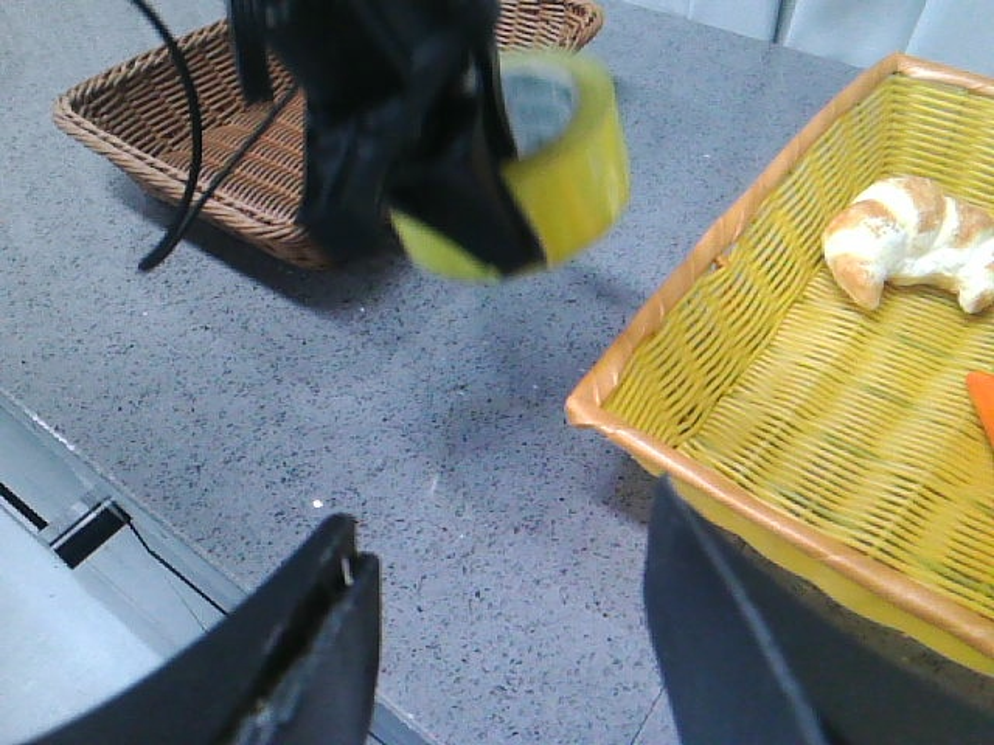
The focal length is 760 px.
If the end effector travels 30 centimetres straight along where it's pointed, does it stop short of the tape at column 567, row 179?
Nope
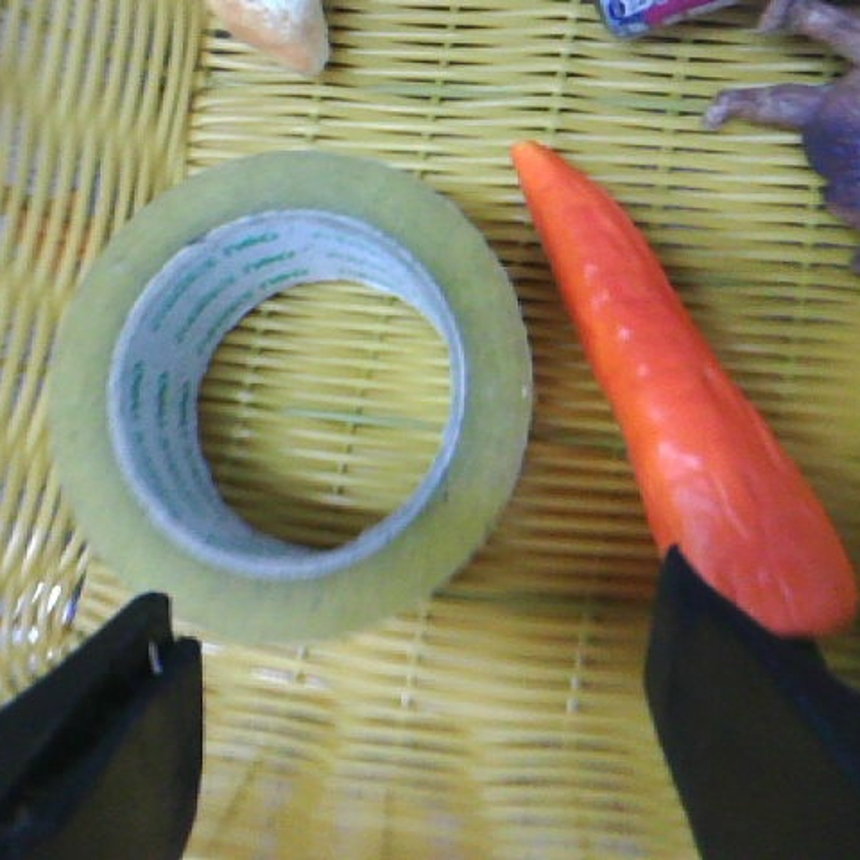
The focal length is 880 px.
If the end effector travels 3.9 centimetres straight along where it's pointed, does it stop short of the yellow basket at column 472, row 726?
Yep
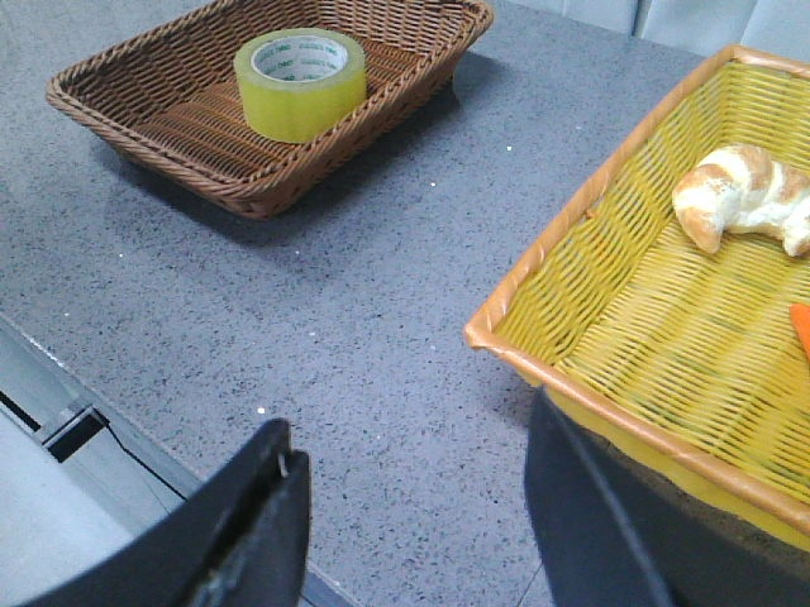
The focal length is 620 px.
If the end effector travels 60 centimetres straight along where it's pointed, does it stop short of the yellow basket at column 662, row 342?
Nope
